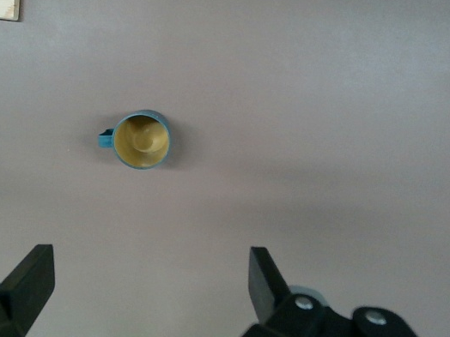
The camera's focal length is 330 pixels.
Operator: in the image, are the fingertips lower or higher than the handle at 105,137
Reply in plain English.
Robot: In the image, the fingertips appear lower than the handle at 105,137.
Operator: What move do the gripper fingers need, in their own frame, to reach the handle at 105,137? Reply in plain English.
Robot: 92 millimeters to the left, 15 millimeters up and 327 millimeters forward, gripper frame.
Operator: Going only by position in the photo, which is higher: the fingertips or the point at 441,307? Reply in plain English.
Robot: In the photo, the fingertips appear higher than the point at 441,307.
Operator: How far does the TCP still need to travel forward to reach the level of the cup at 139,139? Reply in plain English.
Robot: 406 millimeters ahead.
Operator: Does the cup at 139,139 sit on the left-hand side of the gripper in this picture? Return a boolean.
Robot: True
